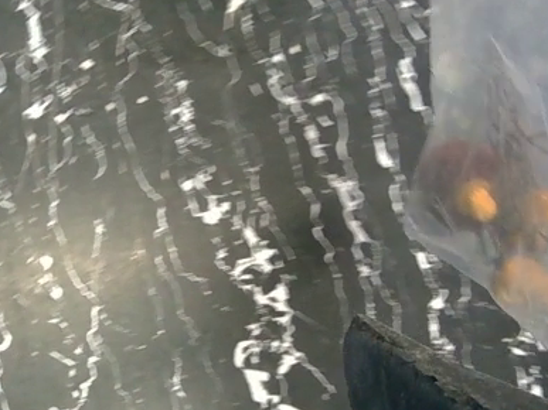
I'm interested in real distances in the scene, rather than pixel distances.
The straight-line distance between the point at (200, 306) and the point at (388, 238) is 19.0 centimetres.
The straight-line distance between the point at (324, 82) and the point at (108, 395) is 32.3 centimetres.
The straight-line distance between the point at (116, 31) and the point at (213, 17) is 8.7 centimetres.
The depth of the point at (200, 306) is 44.7 centimetres.
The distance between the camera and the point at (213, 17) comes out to 51.3 centimetres.
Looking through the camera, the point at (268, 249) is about 48.9 centimetres away.
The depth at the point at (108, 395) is 39.7 centimetres.
